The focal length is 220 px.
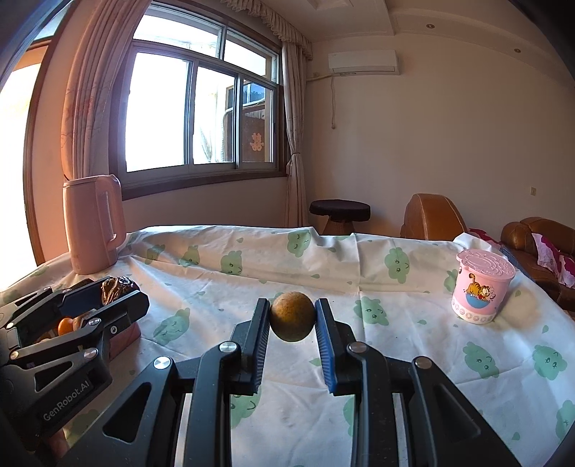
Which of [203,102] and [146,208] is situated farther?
[203,102]

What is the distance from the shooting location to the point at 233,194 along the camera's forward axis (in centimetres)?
171.7

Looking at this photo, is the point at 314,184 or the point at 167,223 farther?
the point at 314,184

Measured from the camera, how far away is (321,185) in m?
2.49

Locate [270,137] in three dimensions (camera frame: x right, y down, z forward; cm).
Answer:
(-20.8, -117.4, 213.1)

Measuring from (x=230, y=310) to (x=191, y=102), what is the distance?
1.59 m

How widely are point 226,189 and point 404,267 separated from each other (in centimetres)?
157.0

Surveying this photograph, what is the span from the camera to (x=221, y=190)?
1601 mm

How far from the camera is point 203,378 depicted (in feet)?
0.19

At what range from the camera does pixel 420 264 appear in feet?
1.07

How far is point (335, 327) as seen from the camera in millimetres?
91

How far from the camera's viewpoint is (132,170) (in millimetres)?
1028

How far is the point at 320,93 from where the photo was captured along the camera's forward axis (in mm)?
2132

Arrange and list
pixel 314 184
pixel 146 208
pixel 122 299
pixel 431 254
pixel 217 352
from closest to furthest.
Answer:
pixel 217 352
pixel 122 299
pixel 431 254
pixel 146 208
pixel 314 184

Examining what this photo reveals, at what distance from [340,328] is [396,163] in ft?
7.88

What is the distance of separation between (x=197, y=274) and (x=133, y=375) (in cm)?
22.2

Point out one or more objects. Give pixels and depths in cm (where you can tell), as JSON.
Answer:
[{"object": "round brown fruit", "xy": [292, 320], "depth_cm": 10.6}, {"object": "pink cup", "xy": [482, 291]}]

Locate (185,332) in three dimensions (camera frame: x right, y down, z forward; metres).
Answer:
(-0.125, 0.101, 0.230)
